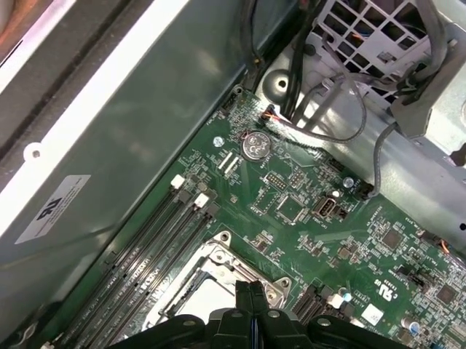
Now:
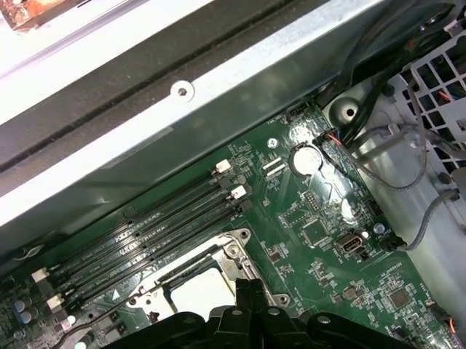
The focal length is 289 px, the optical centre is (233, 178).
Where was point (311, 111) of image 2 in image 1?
[243, 97]
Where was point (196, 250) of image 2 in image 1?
[186, 268]
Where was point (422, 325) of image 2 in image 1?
[422, 255]
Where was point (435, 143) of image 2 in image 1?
[369, 83]
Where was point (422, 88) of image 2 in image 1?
[336, 37]
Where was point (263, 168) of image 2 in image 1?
[219, 168]
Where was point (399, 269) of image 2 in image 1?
[381, 212]
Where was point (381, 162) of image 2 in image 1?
[329, 119]
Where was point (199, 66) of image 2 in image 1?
[42, 123]
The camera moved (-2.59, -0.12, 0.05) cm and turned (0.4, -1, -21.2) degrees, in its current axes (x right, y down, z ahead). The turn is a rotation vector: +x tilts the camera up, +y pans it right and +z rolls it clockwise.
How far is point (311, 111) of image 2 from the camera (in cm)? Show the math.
In image 1: (243, 97)
Lens distortion: small
With the camera's turn undone = (243, 97) rotated by (-0.4, 1, 21.2) degrees = (276, 109)
Parallax in x = 276 - 311 = -35 px
Pixels from centre = 276 - 233 = 43 px
Depth = (focal length · move right - pixels from centre · move ahead) / parallax = (289 · (-2.59) - 43 · 0.05) / (-35) = (-748.51 - 2.15) / (-35) = -750.66 / (-35) = 21.4 cm
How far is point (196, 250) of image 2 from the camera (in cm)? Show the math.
In image 1: (186, 268)
Lens distortion: small
With the camera's turn undone = (186, 268) rotated by (-0.4, 1, 21.2) degrees = (161, 248)
Parallax in x = 161 - 196 = -35 px
Pixels from centre = 161 - 233 = -72 px
Depth = (focal length · move right - pixels from centre · move ahead) / parallax = (289 · (-2.59) - (-72) · 0.05) / (-35) = (-748.51 - (-3.6)) / (-35) = -744.91 / (-35) = 21.3 cm
